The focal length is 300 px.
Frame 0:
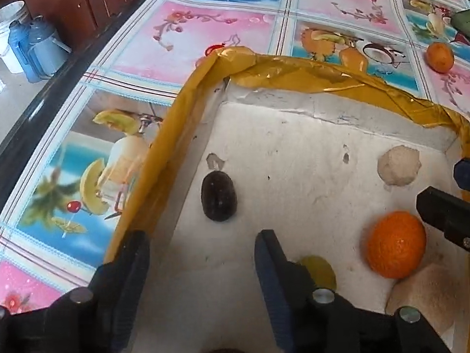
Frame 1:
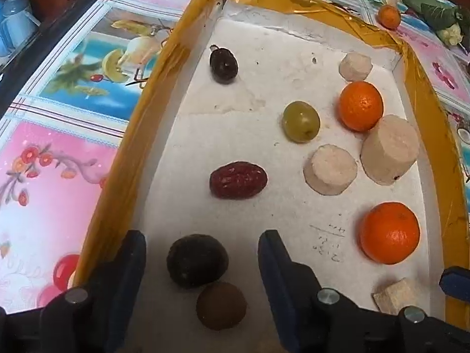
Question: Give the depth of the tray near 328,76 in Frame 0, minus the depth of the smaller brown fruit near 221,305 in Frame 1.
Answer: 54 mm

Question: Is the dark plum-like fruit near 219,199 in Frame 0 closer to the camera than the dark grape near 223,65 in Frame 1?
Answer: yes

